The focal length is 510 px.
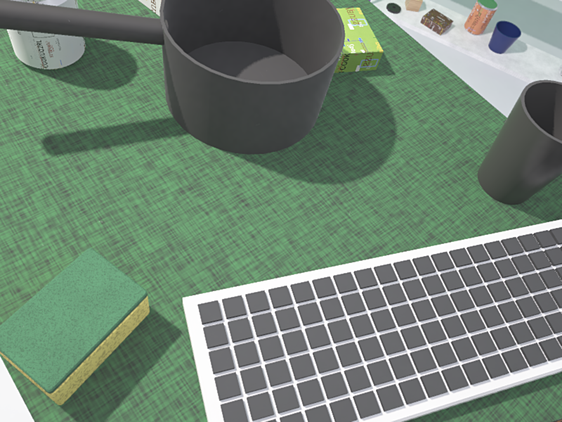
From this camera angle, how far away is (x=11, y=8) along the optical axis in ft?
1.287

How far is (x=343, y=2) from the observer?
665 mm

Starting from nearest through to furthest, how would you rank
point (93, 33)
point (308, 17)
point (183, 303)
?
point (183, 303) → point (93, 33) → point (308, 17)

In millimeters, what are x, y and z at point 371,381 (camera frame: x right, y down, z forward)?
(68, 128, 384)

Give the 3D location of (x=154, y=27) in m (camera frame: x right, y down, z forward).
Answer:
(-0.109, -0.158, 0.439)

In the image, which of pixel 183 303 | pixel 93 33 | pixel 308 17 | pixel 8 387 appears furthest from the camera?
pixel 8 387

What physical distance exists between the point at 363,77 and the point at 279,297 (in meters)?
0.306

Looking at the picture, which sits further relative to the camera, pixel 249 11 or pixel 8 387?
pixel 8 387

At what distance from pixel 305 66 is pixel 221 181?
18.2 cm

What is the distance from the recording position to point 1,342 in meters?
0.332

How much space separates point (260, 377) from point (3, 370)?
84.4 centimetres

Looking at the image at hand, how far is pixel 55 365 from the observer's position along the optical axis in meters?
0.330

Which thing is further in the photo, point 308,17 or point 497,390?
point 308,17

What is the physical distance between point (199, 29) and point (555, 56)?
1740 mm

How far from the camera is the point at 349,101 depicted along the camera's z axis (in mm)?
565

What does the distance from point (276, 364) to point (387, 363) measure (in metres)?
0.086

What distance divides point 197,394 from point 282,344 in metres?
0.071

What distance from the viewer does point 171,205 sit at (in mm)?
455

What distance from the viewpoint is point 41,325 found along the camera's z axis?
1.121 feet

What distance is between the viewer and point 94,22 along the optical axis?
1.371ft

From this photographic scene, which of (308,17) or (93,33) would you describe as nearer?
(93,33)

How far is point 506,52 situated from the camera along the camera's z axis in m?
1.821

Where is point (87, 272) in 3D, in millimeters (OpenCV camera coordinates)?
(-139, 44, 367)
